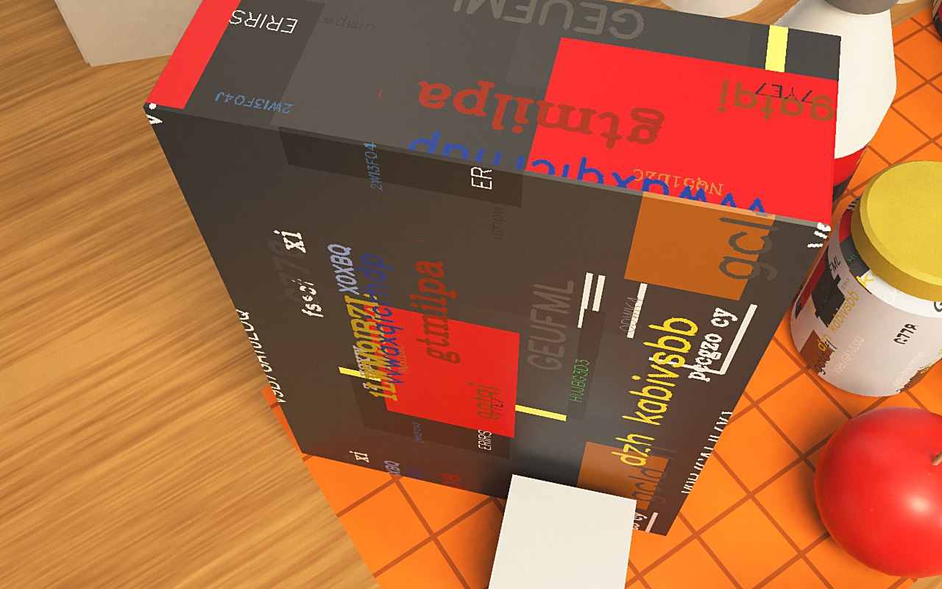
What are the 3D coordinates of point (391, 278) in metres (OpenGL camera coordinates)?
(-0.023, 0.005, -0.271)

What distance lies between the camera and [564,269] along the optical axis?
245mm

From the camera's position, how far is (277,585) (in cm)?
39.3

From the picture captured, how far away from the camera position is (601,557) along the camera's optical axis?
348 mm

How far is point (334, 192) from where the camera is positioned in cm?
24.1

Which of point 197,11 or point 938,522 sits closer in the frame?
point 197,11

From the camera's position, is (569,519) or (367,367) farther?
(569,519)

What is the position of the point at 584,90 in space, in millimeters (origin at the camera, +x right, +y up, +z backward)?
(28, 49, -228)

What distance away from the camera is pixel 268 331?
32.2cm

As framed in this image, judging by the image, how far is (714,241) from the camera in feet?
0.722

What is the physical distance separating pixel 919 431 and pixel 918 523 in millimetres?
35

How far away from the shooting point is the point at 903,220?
364 millimetres

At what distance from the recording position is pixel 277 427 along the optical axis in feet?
1.412

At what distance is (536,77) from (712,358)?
0.312 ft

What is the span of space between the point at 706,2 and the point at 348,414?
0.343 metres

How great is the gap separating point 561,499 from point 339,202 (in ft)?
0.557

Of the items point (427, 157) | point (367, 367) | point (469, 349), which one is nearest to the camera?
point (427, 157)

